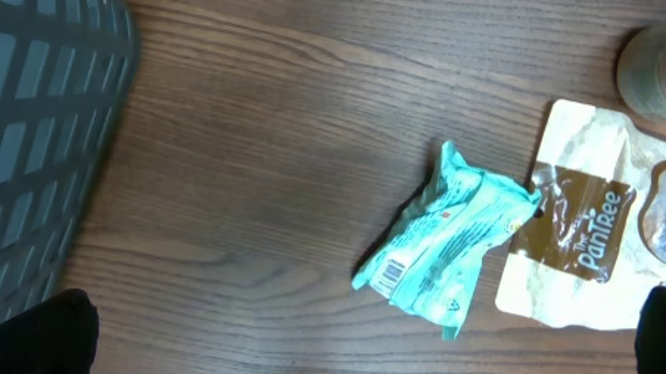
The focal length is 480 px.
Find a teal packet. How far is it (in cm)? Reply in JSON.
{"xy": [472, 208], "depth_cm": 30.7}
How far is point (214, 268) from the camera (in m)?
0.34
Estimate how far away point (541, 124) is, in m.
0.33
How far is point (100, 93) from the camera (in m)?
0.26
